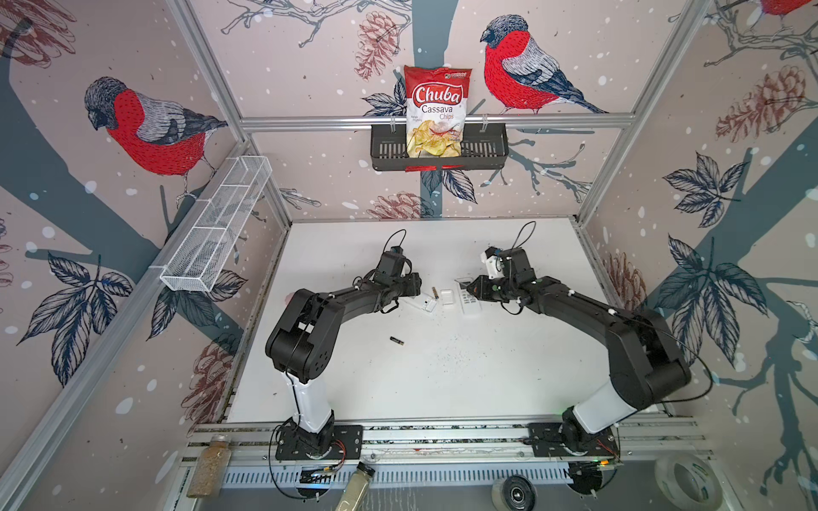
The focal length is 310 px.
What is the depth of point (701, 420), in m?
0.776
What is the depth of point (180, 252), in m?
0.684
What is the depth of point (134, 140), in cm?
62.8
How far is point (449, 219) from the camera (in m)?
1.266
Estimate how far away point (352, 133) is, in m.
0.999
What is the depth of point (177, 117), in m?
0.742
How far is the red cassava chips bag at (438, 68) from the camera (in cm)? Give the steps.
Opposite edges: (404, 66), (471, 69)
Actual size ≈ 18.4 cm
Apparent size = √((471 − 404)² + (69 − 66)²) = 67 px
Distance from the camera = focal length × actual size ÷ apparent size = 310 × 18.4 ÷ 67 = 85.1 cm
